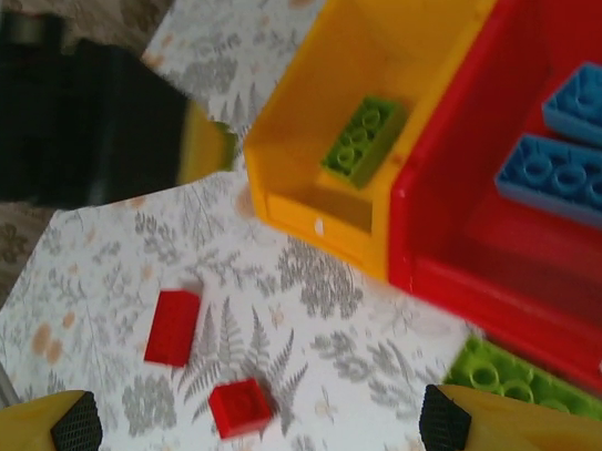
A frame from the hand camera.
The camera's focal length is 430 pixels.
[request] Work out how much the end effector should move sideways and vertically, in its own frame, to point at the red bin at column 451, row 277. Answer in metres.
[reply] 0.099 m right, 0.036 m down
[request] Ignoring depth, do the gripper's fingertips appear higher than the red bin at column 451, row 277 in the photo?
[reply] no
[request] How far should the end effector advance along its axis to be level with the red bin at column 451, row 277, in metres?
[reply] 0.119 m
